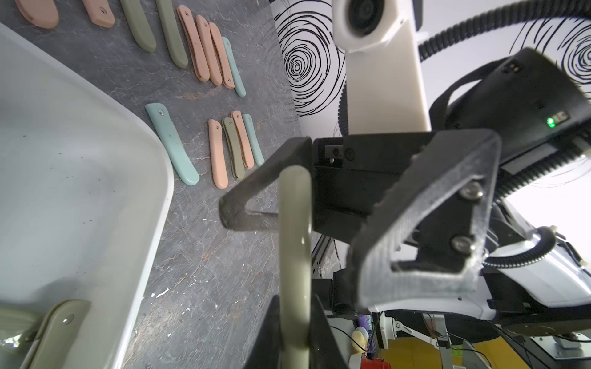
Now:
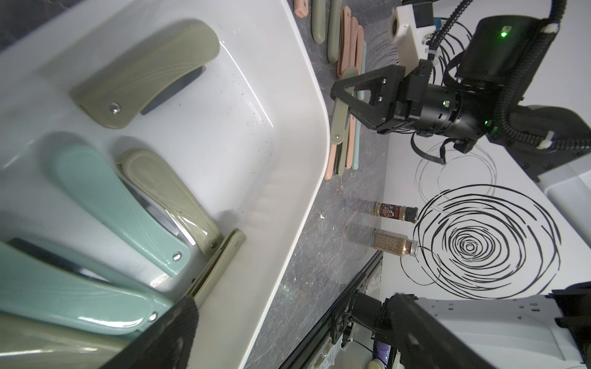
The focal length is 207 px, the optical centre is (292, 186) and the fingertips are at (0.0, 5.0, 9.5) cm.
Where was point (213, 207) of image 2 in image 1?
[21, 290]
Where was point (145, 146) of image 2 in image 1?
out of view
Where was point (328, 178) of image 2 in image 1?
[224, 187]
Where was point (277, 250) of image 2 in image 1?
[123, 301]
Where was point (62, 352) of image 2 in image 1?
out of view
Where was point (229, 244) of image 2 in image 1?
[50, 326]
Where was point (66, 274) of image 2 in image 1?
out of view
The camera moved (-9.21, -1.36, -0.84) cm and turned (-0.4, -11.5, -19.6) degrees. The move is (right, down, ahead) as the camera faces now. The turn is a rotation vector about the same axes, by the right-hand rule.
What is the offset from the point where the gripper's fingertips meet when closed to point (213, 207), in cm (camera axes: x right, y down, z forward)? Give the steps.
Match in image 1: (21, 290)
Lens distortion: small
Corrected for the turn = (21, 290) rotated by (0.4, 11.5, 19.6) degrees = (98, 196)
Disparity in x = 98 - 213 = -115 px
Pixels from centre = 98 - 292 = -194 px
Depth = (focal length * move right - pixels from centre * move ahead) / disparity = (207 * (-9.21) - (-194) * (-0.84)) / (-115) = (-1906.47 - 162.96) / (-115) = -2069.43 / (-115) = 18.0 cm
Right of the camera = (x - centre x) * depth / focal length = (213 - 292) * 18.0 / 207 = -6.9 cm
Down from the camera = (y - centre y) * depth / focal length = (207 - 186) * 18.0 / 207 = 1.8 cm
From the fingertips = (right, down, depth) - fingertips = (-6.9, 1.8, 18.0) - (0.0, 5.0, 9.5) = (-6.9, -3.2, 8.5) cm
If I closed now, would that point be between the fingertips? no
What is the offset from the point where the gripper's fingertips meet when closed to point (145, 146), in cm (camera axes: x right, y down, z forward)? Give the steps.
Match in image 1: out of view, so can't triangulate
Depth by eye ≈ 13.6 cm
Right of the camera = (x - centre x) * depth / focal length = (145 - 292) * 13.6 / 207 = -9.7 cm
Down from the camera = (y - centre y) * depth / focal length = (146 - 186) * 13.6 / 207 = -2.6 cm
From the fingertips = (right, down, depth) - fingertips = (-9.7, -2.6, 13.6) - (0.0, 5.0, 9.5) = (-9.7, -7.6, 4.1) cm
If I closed now, would that point be between the fingertips? no
